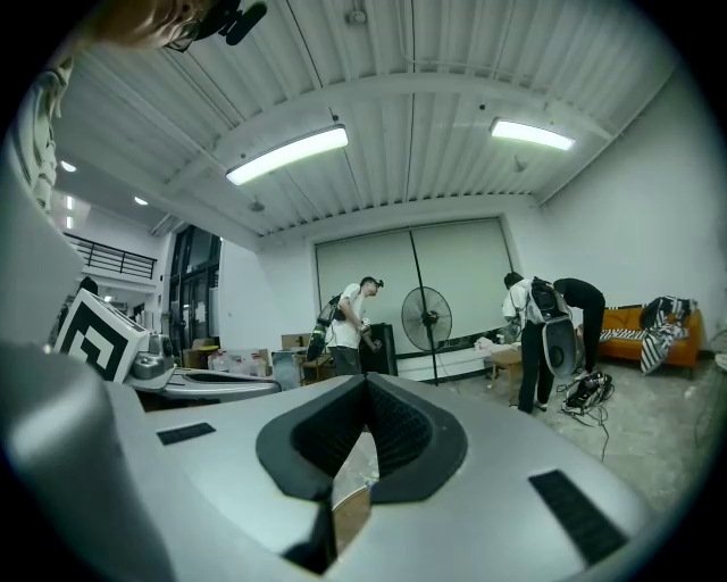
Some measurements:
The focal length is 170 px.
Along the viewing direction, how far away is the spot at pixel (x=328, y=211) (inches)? It's 100.2 inches away.
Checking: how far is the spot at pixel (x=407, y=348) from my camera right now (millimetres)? Looks like 2514 millimetres.
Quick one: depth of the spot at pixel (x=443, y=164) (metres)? Somewhere near 1.737 metres.
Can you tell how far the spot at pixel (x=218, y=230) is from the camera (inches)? Somewhere near 79.2 inches.
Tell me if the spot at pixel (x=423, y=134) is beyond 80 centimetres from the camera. Yes.
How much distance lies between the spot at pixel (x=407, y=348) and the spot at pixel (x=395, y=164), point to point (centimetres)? approx 251.1 centimetres
